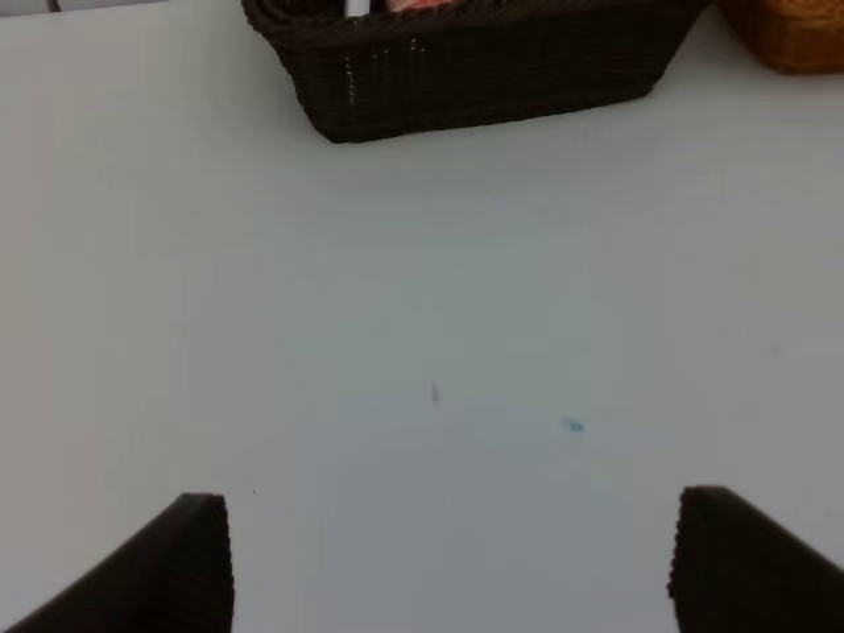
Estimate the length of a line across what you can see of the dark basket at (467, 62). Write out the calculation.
Physical size ≈ 24.8 cm
Edges: (289, 71), (663, 71)
Size in the image = 663 - 289 = 374 px
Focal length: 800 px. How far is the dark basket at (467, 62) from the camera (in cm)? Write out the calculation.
Distance = focal length · physical size / size in the image = 800 · 24.8 / 374 = 53.0 cm
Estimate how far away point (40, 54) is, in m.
0.596
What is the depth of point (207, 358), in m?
0.435
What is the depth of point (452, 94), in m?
0.511
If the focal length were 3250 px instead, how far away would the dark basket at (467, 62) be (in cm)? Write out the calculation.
Distance = focal length · physical size / size in the image = 3250 · 24.8 / 374 = 215.5 cm
